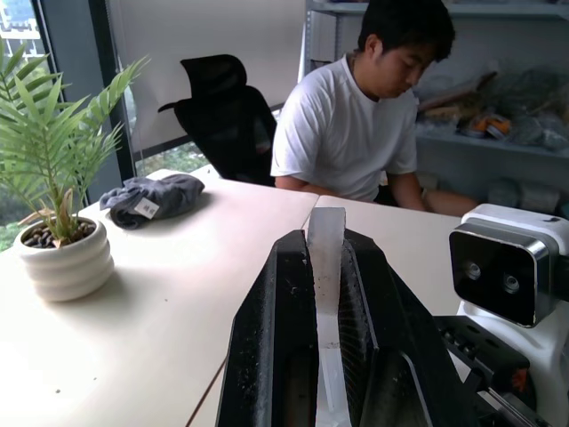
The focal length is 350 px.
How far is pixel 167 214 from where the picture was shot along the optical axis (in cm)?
59.0

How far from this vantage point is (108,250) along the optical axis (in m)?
0.44

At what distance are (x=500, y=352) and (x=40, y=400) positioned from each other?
35.9 centimetres

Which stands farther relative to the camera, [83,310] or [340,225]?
[83,310]

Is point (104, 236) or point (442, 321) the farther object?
point (104, 236)

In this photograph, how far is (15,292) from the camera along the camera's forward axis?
0.42 m

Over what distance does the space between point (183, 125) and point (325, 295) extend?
1090 millimetres

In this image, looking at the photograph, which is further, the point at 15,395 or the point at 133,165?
the point at 133,165

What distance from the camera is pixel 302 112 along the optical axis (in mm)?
929

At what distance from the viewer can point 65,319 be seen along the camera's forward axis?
38.7 cm

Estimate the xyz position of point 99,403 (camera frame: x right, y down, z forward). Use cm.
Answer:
(-16.2, 16.6, 30.5)

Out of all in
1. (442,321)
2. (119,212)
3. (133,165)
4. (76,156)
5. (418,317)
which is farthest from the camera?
(133,165)

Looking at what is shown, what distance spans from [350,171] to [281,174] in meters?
0.23

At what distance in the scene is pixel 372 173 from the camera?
1077 mm

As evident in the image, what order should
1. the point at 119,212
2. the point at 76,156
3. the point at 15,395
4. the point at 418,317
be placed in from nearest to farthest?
the point at 418,317 → the point at 15,395 → the point at 76,156 → the point at 119,212

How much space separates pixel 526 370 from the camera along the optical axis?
0.15 m

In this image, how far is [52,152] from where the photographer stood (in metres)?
0.35

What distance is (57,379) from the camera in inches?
12.72

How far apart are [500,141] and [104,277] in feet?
4.71

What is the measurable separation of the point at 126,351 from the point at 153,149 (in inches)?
33.71

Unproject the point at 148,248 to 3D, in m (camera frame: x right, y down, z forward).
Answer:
(-0.199, 0.049, 0.518)

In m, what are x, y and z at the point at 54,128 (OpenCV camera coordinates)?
(-0.219, -0.083, 0.333)

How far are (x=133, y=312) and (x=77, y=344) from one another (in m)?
0.06
